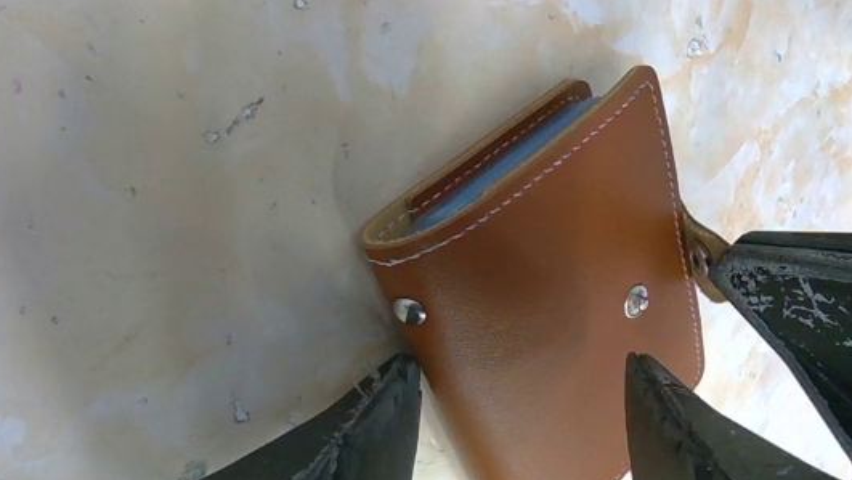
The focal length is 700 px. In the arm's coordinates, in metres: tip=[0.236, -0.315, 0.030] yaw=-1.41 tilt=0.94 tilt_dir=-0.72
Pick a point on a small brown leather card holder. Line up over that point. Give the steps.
Small brown leather card holder: pixel (528, 256)
Going straight down, the gripper lands at: (507, 366)
Gap right in the image ≈ 0.004 m
Gap up in the image ≈ 0.025 m
Image right, in the arm's axes = (cos(yaw), sin(yaw)) = (cos(-1.41), sin(-1.41)) = (0.160, -0.987)
Image up, in the arm's axes = (-sin(yaw), cos(yaw)) = (0.987, 0.160)
Move = gap right * image right + gap up * image up = 0.004 * (0.160, -0.987) + 0.025 * (0.987, 0.160) = (0.025, 0.000) m
New position = tip + move = (0.236, -0.315) + (0.025, 0.000) = (0.261, -0.315) m
Distance to move = sqrt(0.025^2 + 0.000^2) = 0.025 m
Lined up already (within 0.02 m)? 0.025 >= 0.02, so no
